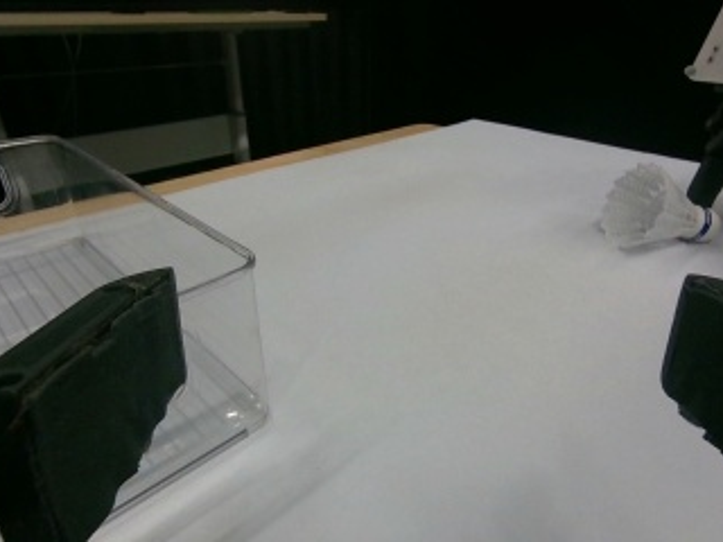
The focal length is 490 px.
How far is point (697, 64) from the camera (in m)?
0.35
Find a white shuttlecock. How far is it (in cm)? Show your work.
Position in the image: (651, 215)
Edge pixels: (655, 165), (662, 239)
Apparent span = sqrt((662 - 655)^2 + (239 - 165)^2) = 74 px
True span: about 5.5 cm
Depth = focal length * true span / apparent span = 490 * 5.5 / 74 = 36.4 cm
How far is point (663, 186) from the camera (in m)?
0.35
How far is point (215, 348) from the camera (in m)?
0.18
